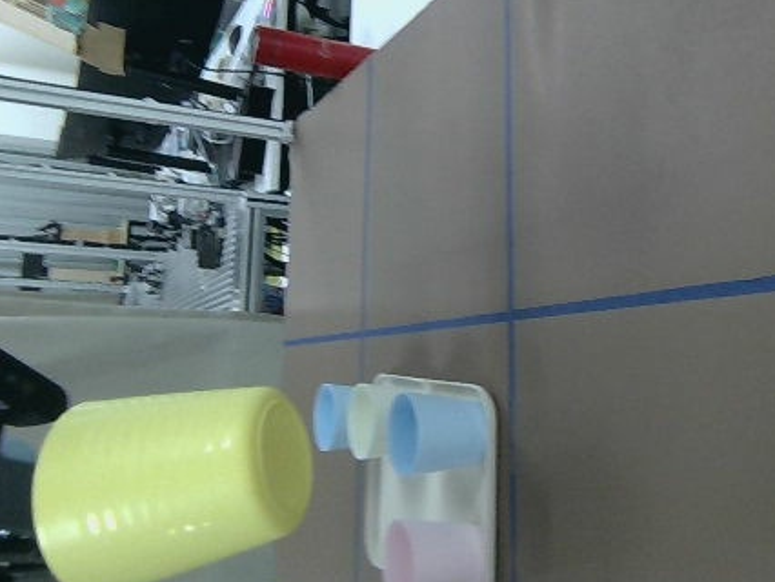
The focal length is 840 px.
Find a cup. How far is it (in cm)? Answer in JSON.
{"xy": [433, 561], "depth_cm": 73.7}
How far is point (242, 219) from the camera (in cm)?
209.9
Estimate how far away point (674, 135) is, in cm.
61.5
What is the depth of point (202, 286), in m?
2.350
